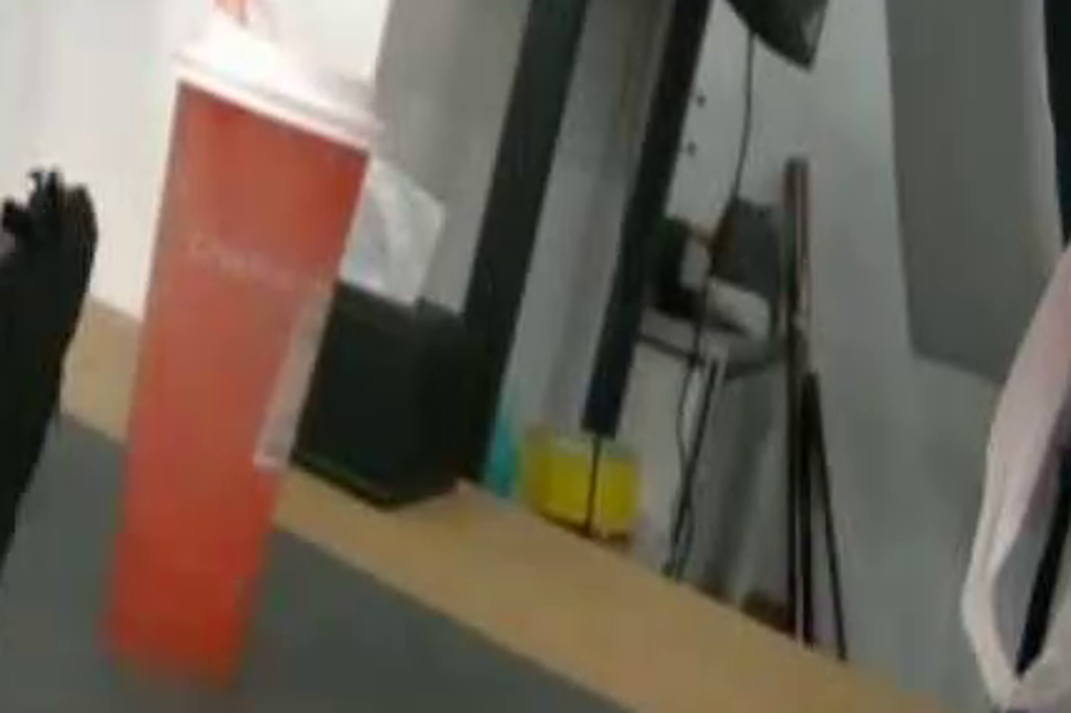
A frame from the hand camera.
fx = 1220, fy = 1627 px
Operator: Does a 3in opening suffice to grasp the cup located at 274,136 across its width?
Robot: Yes
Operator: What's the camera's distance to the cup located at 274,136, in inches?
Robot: About 17.5in
